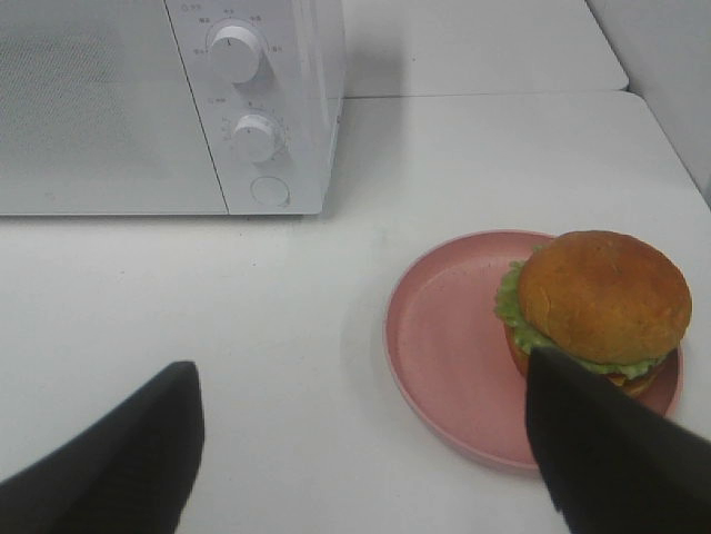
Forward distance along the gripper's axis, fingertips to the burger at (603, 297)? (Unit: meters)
Still 0.204 m.
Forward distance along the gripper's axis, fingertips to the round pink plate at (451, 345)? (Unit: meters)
Still 0.277 m.
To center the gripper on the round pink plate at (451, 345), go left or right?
The round pink plate at (451, 345)? right.
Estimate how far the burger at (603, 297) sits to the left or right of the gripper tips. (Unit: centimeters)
Something like 14.8 cm right.
